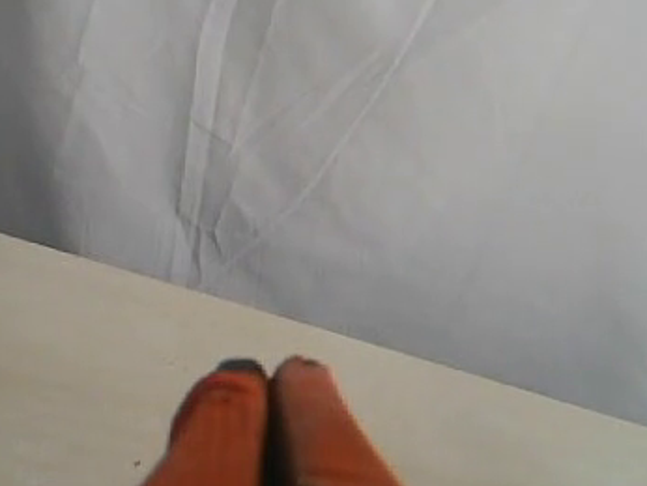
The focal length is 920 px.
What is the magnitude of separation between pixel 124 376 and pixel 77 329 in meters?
0.047

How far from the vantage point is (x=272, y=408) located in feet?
0.333

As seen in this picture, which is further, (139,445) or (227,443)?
(139,445)

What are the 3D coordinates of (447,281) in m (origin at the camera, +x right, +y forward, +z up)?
(0.102, 0.770, -0.031)

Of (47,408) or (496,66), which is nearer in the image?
(47,408)

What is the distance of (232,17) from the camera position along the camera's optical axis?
657mm

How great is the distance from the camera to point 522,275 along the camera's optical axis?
775 millimetres

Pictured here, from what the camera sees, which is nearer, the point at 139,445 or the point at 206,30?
the point at 139,445

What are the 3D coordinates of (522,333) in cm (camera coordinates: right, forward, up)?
(16.7, 79.7, -7.5)

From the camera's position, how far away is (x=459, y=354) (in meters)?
0.798

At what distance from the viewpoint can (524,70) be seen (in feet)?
2.305

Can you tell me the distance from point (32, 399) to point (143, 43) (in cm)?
29.8

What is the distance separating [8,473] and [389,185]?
0.403 metres

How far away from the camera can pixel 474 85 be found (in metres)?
0.703

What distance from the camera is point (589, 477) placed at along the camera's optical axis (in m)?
0.616

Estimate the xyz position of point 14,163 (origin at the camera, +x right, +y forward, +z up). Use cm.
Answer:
(-23.4, 68.2, 6.0)

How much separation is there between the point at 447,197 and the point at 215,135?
0.192 meters

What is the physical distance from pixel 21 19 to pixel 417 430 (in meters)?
0.392

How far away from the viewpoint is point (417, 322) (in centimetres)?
78.1

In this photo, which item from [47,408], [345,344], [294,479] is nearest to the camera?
[294,479]

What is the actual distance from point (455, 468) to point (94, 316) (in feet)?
0.761

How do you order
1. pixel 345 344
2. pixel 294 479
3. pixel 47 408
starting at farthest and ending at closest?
pixel 345 344, pixel 47 408, pixel 294 479

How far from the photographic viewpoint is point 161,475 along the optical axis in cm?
8.7
